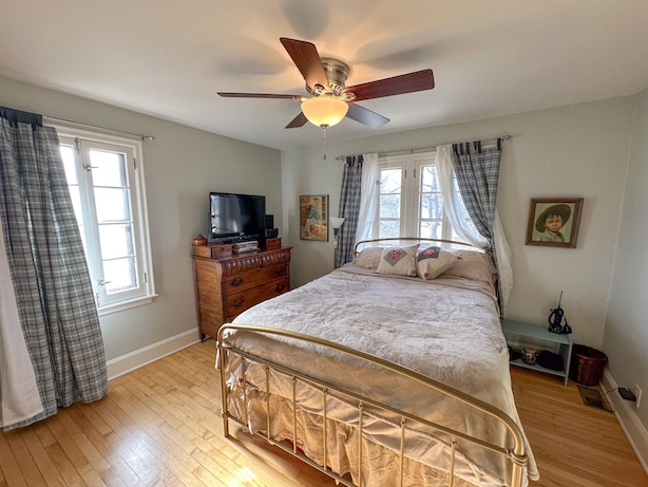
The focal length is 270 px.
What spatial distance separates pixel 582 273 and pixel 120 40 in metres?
3.92

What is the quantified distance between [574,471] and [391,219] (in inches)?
100

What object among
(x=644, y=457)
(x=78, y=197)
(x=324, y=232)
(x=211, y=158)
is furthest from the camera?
(x=324, y=232)

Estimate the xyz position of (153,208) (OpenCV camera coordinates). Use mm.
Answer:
(-1742, -352, 2798)

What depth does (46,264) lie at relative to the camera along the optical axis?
1970mm

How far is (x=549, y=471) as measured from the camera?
5.07ft

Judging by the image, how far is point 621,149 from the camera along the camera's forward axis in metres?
2.30

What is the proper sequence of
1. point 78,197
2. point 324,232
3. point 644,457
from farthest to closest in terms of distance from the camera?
point 324,232, point 78,197, point 644,457

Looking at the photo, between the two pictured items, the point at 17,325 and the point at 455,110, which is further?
the point at 455,110

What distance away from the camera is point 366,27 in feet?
4.67

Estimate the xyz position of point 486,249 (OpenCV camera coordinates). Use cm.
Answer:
(170, 7, 283)

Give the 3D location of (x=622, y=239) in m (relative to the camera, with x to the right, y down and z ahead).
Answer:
(2.52, -0.03, 2.27)

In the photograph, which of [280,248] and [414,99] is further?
[280,248]

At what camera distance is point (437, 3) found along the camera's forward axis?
1262 millimetres

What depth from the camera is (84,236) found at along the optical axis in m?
2.32

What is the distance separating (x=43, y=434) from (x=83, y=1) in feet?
8.54

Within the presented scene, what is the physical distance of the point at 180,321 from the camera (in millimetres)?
3091

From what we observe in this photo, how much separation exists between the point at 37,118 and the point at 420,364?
9.74 feet

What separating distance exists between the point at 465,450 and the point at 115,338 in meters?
2.92

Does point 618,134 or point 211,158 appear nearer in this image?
point 618,134

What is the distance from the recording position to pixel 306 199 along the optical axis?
407cm

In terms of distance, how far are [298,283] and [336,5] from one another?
142 inches

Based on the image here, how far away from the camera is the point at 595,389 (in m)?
2.27
